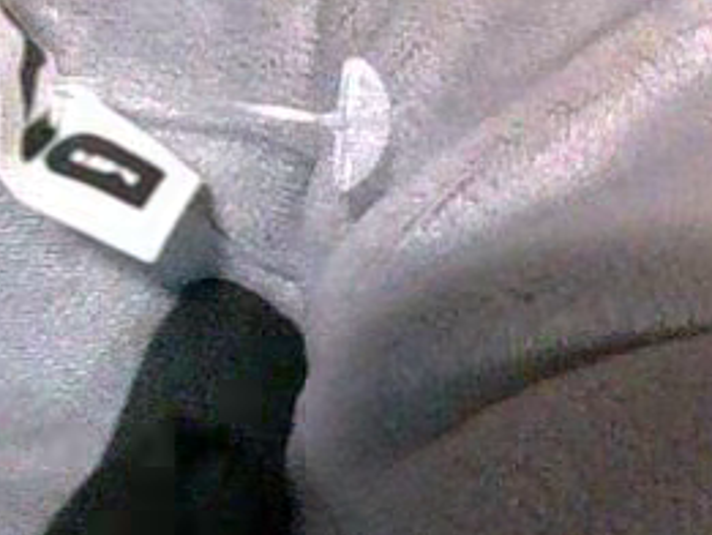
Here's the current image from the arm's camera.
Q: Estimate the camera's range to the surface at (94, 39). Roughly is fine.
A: 4 in
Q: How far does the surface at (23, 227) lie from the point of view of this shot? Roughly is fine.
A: 4 in
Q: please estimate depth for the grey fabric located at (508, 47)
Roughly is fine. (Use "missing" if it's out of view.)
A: 3 in
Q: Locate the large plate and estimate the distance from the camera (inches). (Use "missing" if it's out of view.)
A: missing
